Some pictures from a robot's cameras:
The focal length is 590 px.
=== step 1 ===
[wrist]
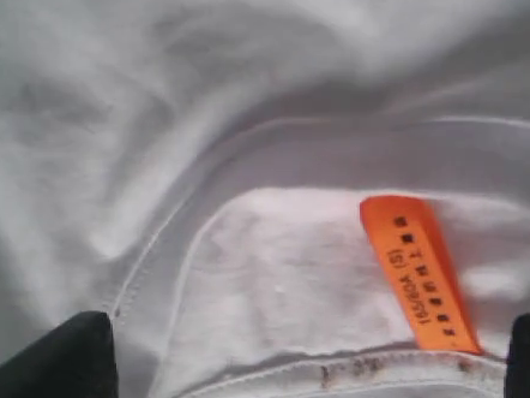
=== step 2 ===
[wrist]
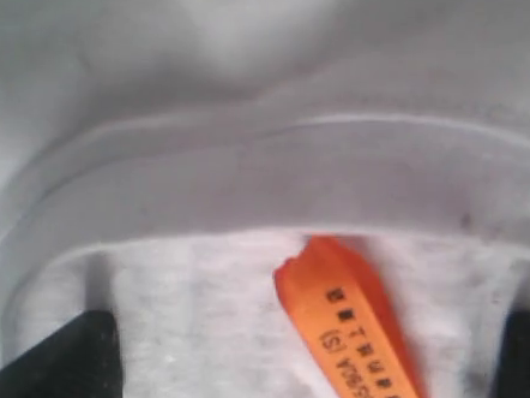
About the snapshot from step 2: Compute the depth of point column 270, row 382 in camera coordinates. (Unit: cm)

11.9

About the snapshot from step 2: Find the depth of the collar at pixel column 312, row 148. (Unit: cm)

9.4

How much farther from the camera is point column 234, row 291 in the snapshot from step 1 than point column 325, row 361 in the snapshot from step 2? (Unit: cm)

5.6

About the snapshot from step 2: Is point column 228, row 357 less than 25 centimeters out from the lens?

Yes

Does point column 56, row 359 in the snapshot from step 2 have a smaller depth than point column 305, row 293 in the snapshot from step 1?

Yes

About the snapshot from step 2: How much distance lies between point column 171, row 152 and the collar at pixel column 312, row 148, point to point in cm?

2.4

